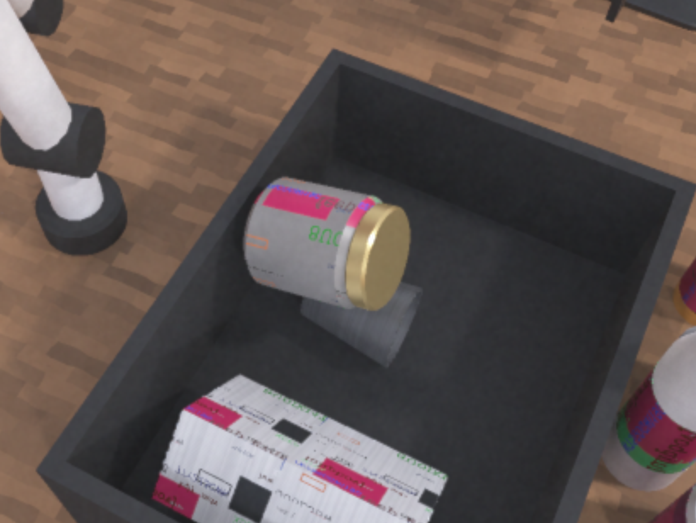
- Tell me how far into the scene point <274, 450> sits, measured from the camera.
- 53.7 centimeters
- Is point <603, 189> nearer the camera than point <289, 89>, or is it the reverse?
- point <603, 189>
- what depth is point <394, 267> at
- 61.1 centimeters
- How far is point <299, 321> from me, looking through this camera?
- 71.0 centimeters
- What's the depth to point <688, 354>?
- 53.5 centimeters
- Compute the norm of the vector from point <688, 354> to point <394, 267>.
- 19.6 centimeters
- Kindly provide the distance between point <289, 89> and point <416, 104>.
- 19.0 centimeters
